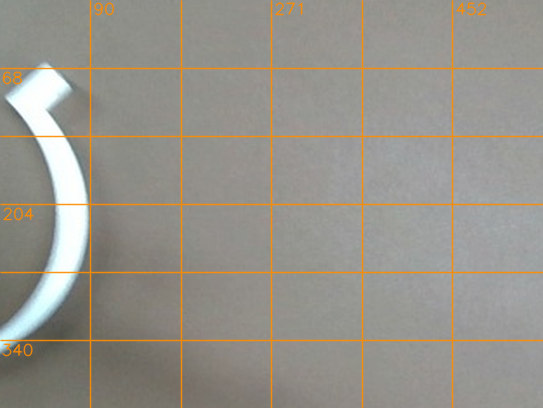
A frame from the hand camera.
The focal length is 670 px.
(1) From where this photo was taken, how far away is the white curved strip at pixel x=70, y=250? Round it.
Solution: 34 cm
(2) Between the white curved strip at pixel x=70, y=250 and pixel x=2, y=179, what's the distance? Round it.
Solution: 5 cm
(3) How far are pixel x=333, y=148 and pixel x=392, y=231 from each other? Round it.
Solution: 6 cm
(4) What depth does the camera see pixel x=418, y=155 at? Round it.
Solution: 37 cm
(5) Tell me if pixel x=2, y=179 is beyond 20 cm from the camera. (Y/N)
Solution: Y
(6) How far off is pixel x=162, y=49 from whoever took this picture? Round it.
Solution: 36 cm
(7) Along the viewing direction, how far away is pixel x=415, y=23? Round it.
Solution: 37 cm
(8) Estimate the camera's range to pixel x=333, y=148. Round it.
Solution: 36 cm
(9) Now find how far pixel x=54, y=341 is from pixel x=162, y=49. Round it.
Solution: 16 cm
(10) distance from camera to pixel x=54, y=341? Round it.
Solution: 36 cm
